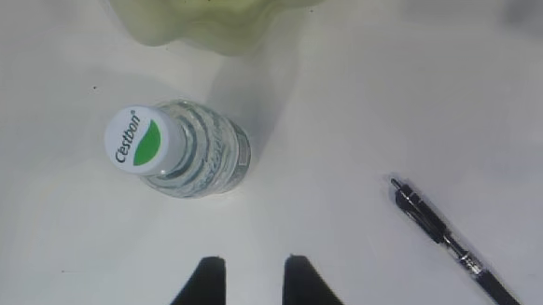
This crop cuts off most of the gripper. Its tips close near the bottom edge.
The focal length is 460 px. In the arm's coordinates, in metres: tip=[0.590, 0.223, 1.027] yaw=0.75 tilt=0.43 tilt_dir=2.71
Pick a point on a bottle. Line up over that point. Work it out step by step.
Bottle: at (185, 149)
Where the gripper would land: (303, 218)
Offset right in the image ≈ -0.048 m
Offset up in the image ≈ 0.044 m
Image right, in the arm's axes = (cos(yaw), sin(yaw)) = (cos(0.75), sin(0.75)) = (0.732, 0.682)
Image up, in the arm's axes = (-sin(yaw), cos(yaw)) = (-0.682, 0.732)
Move = offset right × image right + offset up × image up = -0.048 × (0.732, 0.682) + 0.044 × (-0.682, 0.732) = (-0.065, -0.001) m
Target = tip + move = (0.590, 0.223) + (-0.065, -0.001) = (0.525, 0.222) m
Distance to move = √((-0.065)² + (-0.001)²) = 0.065 m
Lined up to begin with (within 0.02 m)? 0.065 ≥ 0.02, so no
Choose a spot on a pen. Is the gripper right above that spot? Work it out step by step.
Pen: at (409, 201)
Where the gripper would land: (303, 218)
Offset right in the image ≈ 0.080 m
Offset up in the image ≈ 0.016 m
Image right, in the arm's axes = (cos(yaw), sin(yaw)) = (cos(0.75), sin(0.75)) = (0.732, 0.682)
Image up, in the arm's axes = (-sin(yaw), cos(yaw)) = (-0.682, 0.732)
Move = offset right × image right + offset up × image up = 0.080 × (0.732, 0.682) + 0.016 × (-0.682, 0.732) = (0.048, 0.066) m
Target = tip + move = (0.590, 0.223) + (0.048, 0.066) = (0.638, 0.289) m
Distance to move = √(0.048² + 0.066²) = 0.082 m
Lined up (within 0.02 m)? 0.082 ≥ 0.02, so no
